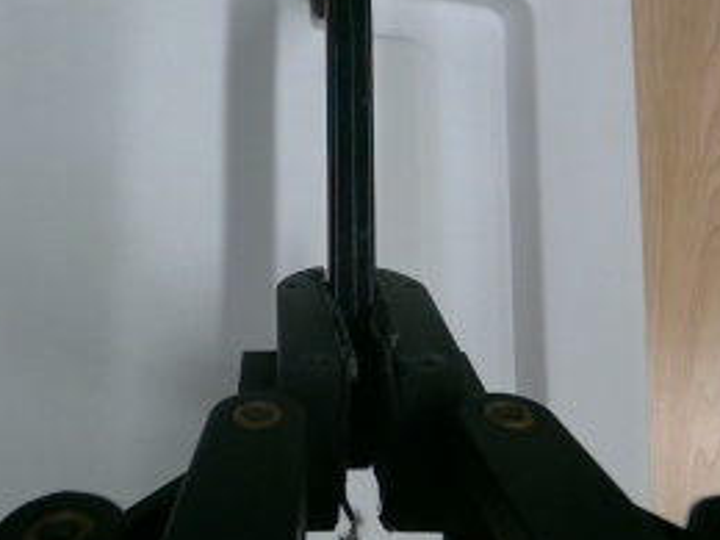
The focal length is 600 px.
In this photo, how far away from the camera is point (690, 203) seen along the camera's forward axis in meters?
0.372

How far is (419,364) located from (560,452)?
0.021 metres

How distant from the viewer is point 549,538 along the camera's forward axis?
0.056 metres

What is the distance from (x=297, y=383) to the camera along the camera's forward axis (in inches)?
3.15

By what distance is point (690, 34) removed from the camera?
1.232 ft

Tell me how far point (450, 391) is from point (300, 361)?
2.0 cm

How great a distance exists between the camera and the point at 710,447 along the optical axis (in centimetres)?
37.3

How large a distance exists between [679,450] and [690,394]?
3.3cm

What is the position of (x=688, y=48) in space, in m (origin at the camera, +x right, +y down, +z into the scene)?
(0.190, -0.129, 0.374)

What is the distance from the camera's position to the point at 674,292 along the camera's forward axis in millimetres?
366

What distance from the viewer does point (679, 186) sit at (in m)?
0.370

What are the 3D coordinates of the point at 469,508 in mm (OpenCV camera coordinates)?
(13, 29, 74)

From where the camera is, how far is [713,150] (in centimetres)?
37.9

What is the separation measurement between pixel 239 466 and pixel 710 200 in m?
0.388

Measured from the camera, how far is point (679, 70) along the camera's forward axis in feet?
1.220

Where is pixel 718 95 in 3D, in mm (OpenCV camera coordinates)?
(211, -103, 381)
